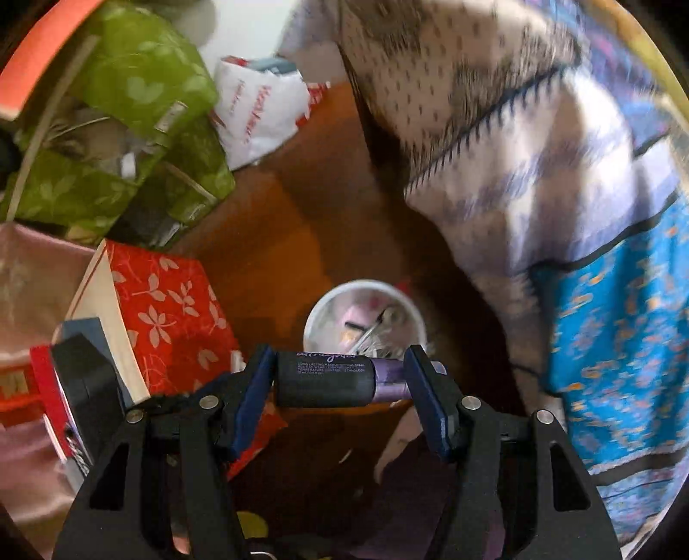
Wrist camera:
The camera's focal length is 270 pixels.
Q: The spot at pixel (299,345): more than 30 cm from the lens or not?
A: Yes
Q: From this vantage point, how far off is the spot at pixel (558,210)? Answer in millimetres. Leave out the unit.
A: 115
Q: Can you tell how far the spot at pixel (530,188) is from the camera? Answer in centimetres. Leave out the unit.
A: 12.6
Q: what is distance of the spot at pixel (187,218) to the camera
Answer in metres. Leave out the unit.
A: 0.661
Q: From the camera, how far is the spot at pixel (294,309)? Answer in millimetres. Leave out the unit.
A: 614
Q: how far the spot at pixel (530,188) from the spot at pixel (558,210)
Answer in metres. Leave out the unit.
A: 0.023
